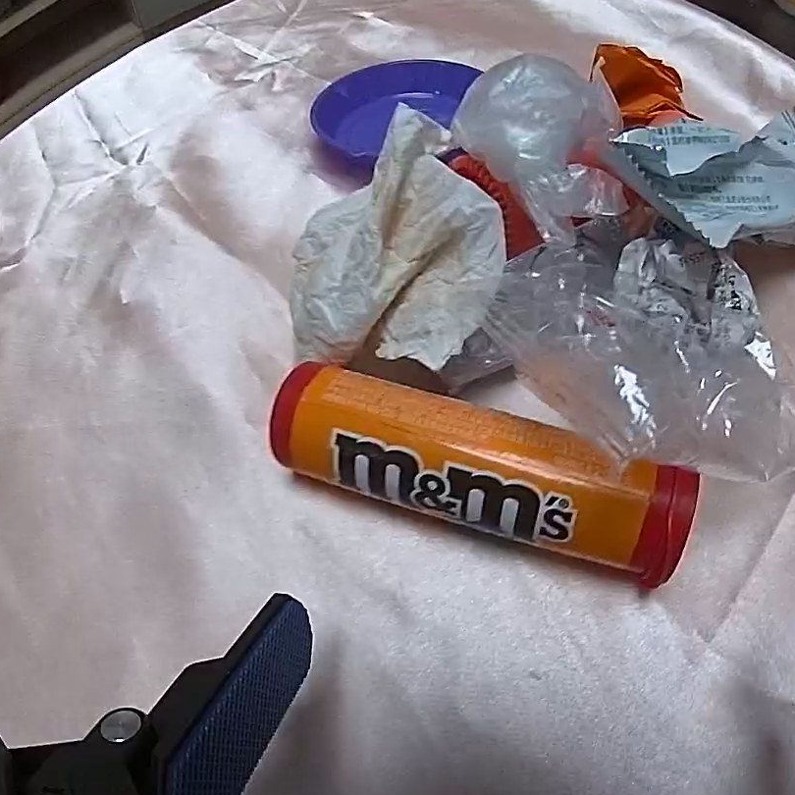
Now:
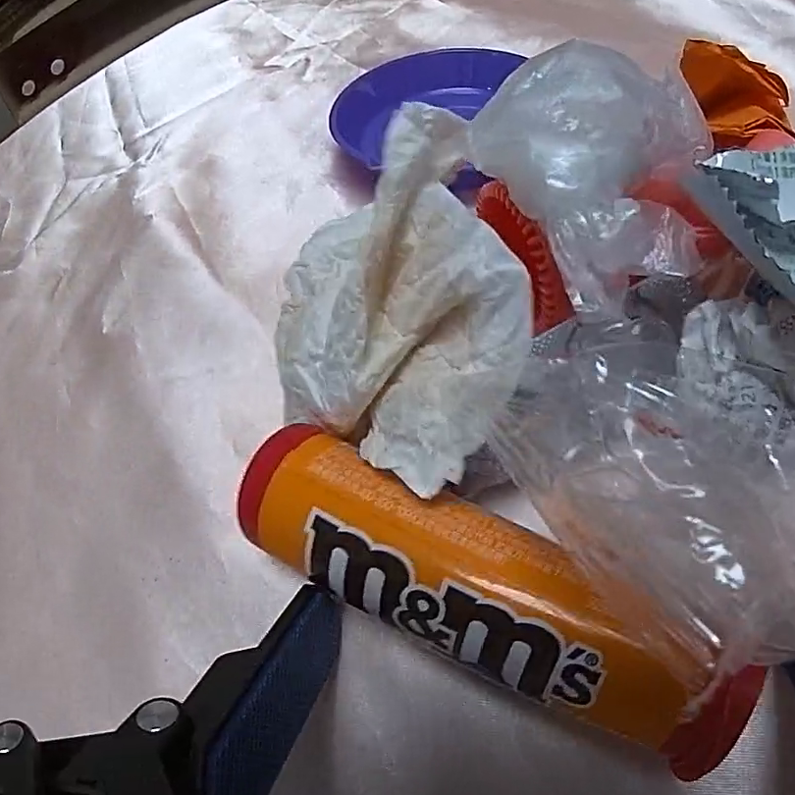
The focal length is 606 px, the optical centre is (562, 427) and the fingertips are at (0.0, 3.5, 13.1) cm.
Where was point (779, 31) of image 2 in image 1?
[674, 32]
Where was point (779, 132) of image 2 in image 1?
[675, 112]
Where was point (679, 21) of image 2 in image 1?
[590, 28]
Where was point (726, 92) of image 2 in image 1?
[631, 84]
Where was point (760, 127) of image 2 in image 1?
[659, 109]
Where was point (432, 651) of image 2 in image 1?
[443, 519]
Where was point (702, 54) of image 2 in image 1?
[611, 55]
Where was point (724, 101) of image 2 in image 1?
[629, 91]
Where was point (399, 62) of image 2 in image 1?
[361, 73]
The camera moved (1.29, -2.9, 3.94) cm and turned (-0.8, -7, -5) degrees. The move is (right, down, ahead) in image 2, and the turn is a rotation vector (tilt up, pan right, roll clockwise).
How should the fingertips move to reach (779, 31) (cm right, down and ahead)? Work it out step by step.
In image 1: (674, 32)
Lens distortion: too large to triangulate
Depth ≈ 20.2 cm
Right of the camera ≈ 9.1 cm
Down from the camera ≈ -16.6 cm
From the fingertips = (right, down, depth) - fingertips = (9.1, -16.6, 20.2) - (0.0, 3.5, 13.1) = (9.1, -20.1, 7.1) cm
Between the fingers? no
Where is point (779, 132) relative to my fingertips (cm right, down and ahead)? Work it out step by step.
In image 1: (675, 112)
Lens distortion: too large to triangulate
Depth ≈ 15.6 cm
Right of the camera ≈ 6.4 cm
Down from the camera ≈ -8.8 cm
From the fingertips = (right, down, depth) - fingertips = (6.4, -8.8, 15.6) - (0.0, 3.5, 13.1) = (6.4, -12.3, 2.5) cm
Between the fingers? no
